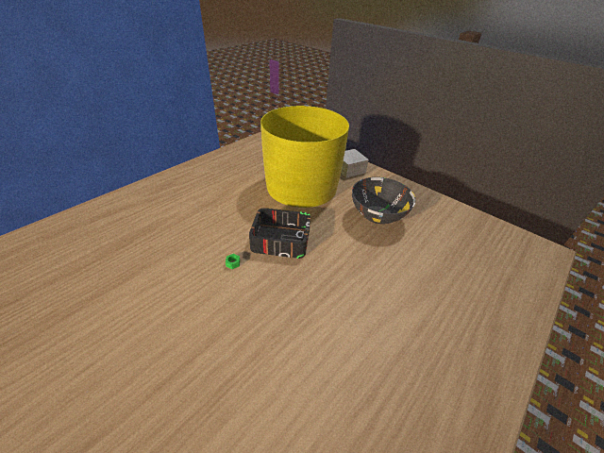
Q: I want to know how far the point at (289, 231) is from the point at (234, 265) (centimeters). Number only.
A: 9.0
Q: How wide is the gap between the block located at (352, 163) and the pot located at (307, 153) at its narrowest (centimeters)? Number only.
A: 2.2
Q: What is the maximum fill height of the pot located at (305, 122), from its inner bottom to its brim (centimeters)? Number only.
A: 10.5
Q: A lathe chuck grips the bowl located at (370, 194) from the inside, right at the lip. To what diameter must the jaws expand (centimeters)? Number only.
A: 8.5
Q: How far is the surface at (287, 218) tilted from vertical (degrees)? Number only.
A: 0
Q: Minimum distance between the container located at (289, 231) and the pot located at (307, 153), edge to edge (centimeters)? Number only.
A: 4.0
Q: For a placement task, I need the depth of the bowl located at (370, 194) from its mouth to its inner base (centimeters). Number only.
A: 3.6
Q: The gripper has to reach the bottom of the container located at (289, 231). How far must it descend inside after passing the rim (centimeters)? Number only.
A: 2.2
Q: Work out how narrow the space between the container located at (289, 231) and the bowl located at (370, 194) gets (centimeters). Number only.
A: 6.5
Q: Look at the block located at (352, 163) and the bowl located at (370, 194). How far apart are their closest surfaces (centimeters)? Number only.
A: 6.6
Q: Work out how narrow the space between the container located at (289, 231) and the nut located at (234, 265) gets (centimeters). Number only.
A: 2.0
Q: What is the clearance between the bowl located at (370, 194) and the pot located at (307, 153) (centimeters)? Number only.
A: 2.9
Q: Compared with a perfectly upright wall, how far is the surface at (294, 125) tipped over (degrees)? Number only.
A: 1
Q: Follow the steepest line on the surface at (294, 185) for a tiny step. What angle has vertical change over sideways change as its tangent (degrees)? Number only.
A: 87
